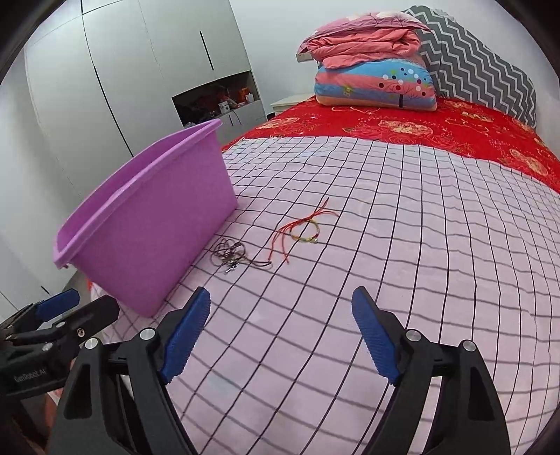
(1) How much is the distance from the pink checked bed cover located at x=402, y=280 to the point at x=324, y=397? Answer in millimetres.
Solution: 174 millimetres
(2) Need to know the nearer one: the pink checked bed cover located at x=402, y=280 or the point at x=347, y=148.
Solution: The pink checked bed cover located at x=402, y=280
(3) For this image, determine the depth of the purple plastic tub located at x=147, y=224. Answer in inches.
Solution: 10.1 inches
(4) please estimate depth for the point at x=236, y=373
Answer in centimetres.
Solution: 21.4 centimetres
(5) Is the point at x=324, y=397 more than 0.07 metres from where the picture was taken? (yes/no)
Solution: Yes
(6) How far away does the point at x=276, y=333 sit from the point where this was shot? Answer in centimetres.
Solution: 24.3 centimetres
